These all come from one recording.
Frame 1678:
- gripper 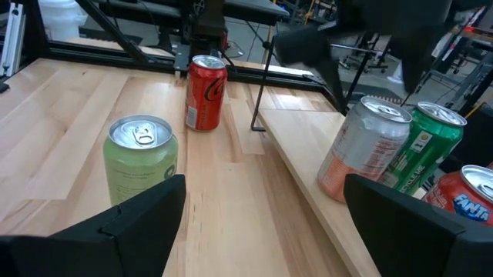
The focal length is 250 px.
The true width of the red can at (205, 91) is 2.4 inches.
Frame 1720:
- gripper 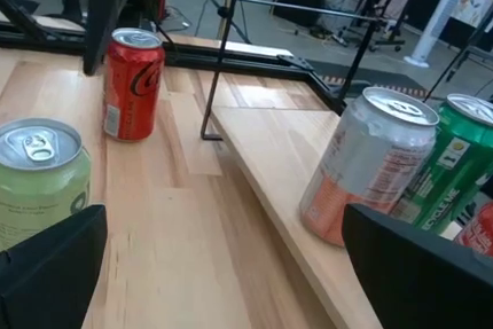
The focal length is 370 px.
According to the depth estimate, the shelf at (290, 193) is 14.2 inches from the camera.
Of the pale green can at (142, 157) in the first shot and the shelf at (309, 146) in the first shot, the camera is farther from the shelf.
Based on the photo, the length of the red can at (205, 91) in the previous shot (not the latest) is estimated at 5.2 inches.
